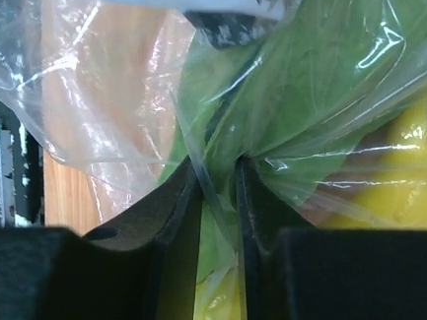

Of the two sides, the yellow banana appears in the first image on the right.
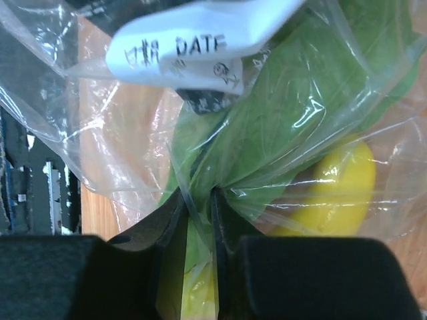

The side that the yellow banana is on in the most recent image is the right.
